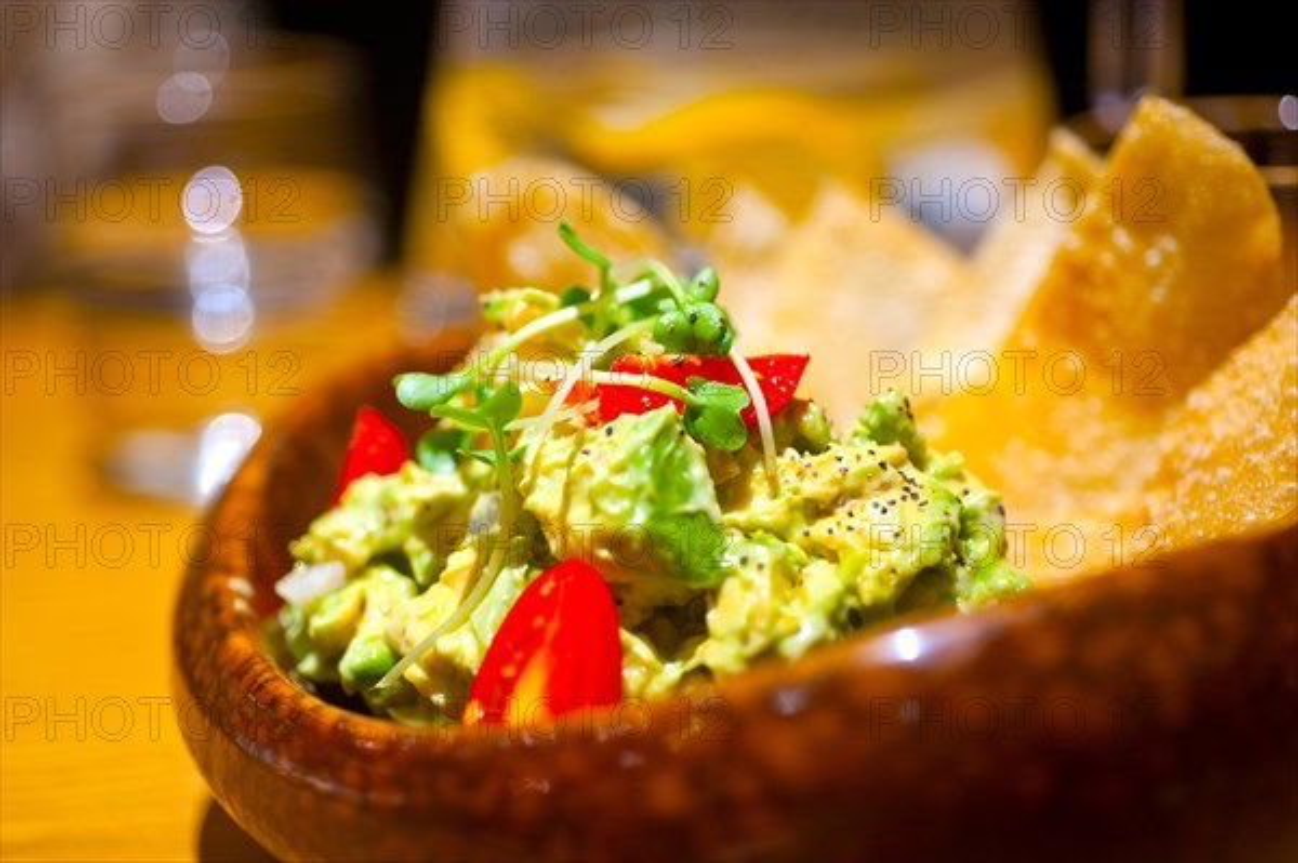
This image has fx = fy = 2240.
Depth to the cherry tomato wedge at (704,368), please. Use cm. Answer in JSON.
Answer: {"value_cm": 30.9}
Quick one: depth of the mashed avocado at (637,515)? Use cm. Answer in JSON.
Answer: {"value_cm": 28.1}
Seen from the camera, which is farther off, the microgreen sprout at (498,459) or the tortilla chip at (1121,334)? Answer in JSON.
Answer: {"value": "tortilla chip"}
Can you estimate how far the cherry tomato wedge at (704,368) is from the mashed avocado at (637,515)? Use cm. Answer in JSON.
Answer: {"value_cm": 3.5}
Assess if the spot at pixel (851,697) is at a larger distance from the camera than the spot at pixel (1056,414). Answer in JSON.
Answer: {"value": false}
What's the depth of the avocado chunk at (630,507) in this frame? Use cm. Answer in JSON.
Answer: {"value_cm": 28.1}
